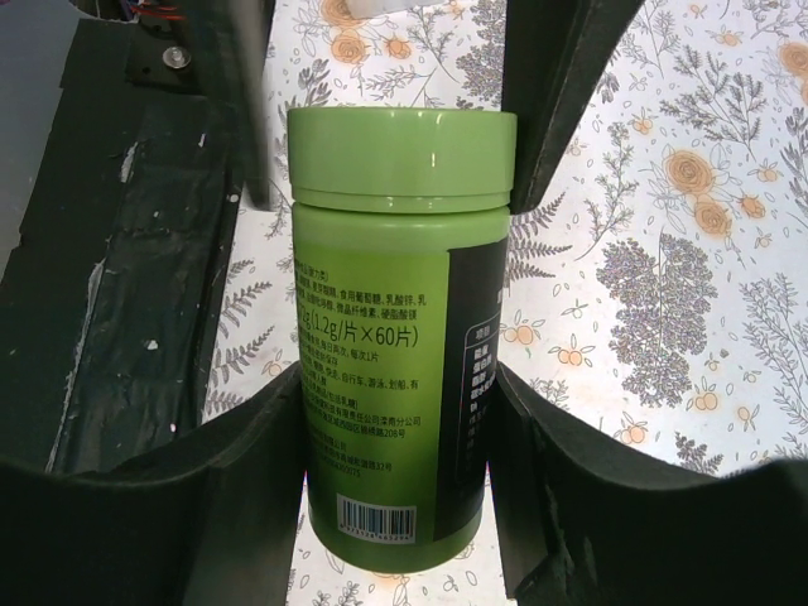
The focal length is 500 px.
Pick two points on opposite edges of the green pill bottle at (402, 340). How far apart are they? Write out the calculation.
Real size ≈ 4.4 cm
Endpoints: (299, 340), (496, 340)
Size in the image = 496 − 299 = 197 px
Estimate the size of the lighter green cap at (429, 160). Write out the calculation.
Real size ≈ 4.5 cm
Endpoints: (289, 160), (514, 160)
Size in the image = 514 − 289 = 225 px
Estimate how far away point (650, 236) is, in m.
0.36
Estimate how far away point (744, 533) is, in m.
0.04
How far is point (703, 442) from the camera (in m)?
0.32
